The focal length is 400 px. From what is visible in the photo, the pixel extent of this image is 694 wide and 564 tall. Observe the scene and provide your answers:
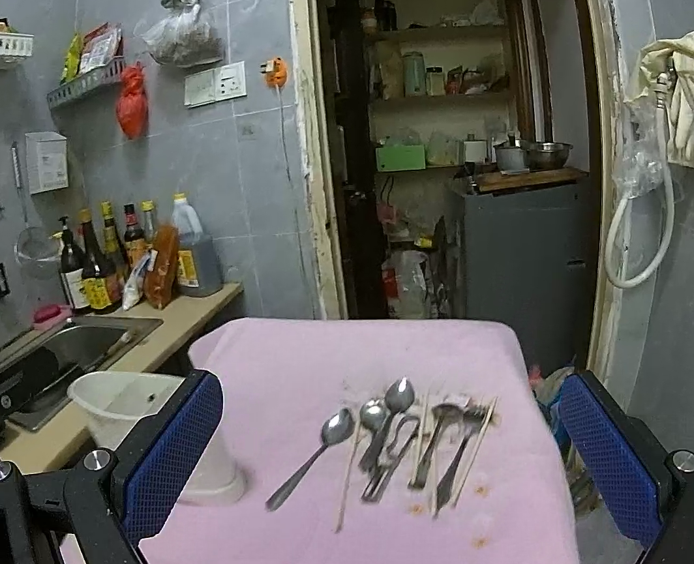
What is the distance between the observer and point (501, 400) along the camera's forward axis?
473 millimetres

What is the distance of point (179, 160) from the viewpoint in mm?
946

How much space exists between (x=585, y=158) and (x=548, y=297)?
1.799 ft

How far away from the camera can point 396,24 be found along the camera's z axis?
6.003 feet

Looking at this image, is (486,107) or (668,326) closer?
(668,326)

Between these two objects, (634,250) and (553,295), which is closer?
(634,250)

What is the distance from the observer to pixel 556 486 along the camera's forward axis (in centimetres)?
32.9

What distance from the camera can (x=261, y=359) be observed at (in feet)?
2.046

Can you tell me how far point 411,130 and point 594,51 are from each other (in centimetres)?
143.2

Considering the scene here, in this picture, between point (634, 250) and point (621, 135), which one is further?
point (634, 250)

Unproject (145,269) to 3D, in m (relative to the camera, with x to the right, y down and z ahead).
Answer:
(-0.514, -0.025, 0.927)

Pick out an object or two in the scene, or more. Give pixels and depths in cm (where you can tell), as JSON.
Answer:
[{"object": "holder", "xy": [137, 407]}, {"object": "utensils", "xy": [405, 439], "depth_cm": 44.0}, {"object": "lone spoon", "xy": [329, 437], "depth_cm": 46.2}]

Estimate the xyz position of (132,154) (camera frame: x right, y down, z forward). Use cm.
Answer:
(-61.2, -34.5, 96.9)

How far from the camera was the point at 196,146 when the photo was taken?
36.41 inches

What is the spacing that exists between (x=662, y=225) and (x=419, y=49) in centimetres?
170.1

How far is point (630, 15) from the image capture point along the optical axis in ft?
1.932

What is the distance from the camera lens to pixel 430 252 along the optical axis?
198.2cm

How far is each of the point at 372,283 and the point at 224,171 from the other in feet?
3.271
